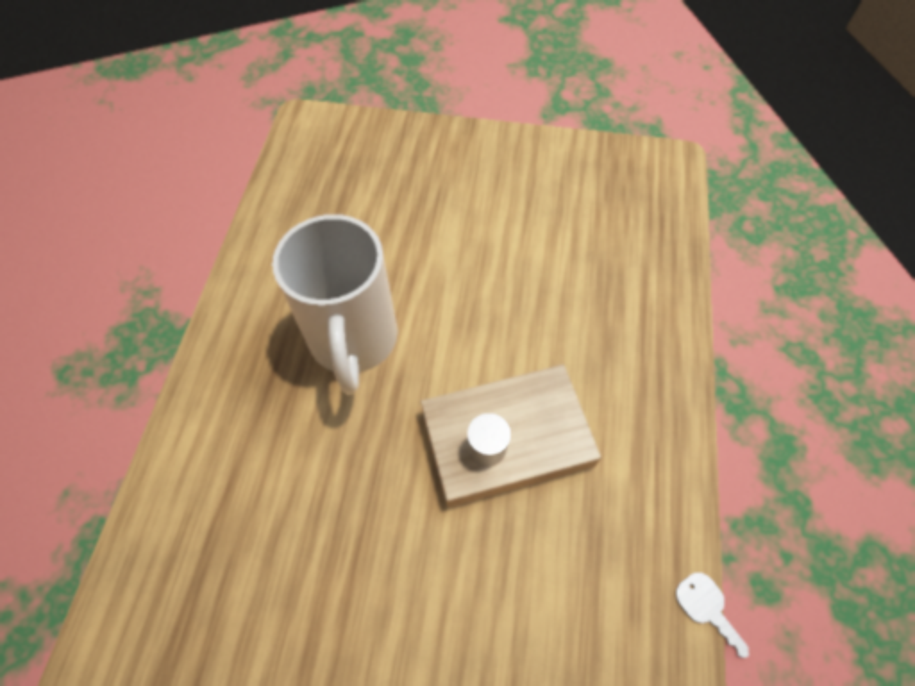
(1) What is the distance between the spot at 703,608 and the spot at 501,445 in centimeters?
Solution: 16.0cm
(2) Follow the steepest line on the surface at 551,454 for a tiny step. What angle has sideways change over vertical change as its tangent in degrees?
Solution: 90 degrees
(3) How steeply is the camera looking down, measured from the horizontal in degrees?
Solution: 62 degrees
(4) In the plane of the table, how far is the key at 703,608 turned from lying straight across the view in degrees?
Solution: 57 degrees
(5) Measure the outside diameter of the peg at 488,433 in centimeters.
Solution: 2.6cm
